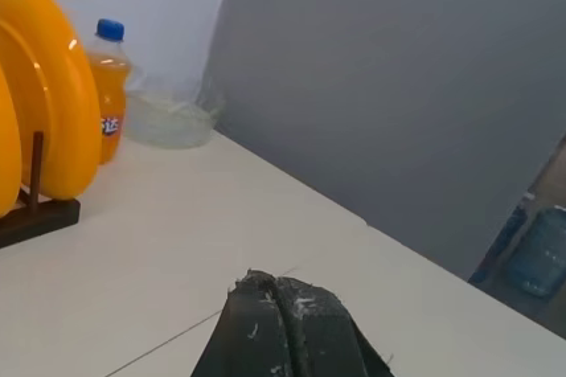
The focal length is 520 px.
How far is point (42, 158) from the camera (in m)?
0.420
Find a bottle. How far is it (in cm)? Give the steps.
Position in the image: (109, 61)
Opposite edges: (104, 18), (119, 138)
Span in the image = √((119 - 104)² + (138 - 18)²) = 121 px
Physical span ≈ 12.6 cm
Distance = focal length · physical span / span in the image = 520 · 12.6 / 121 = 54.1 cm
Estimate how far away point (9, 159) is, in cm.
35.6
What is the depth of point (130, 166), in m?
0.609
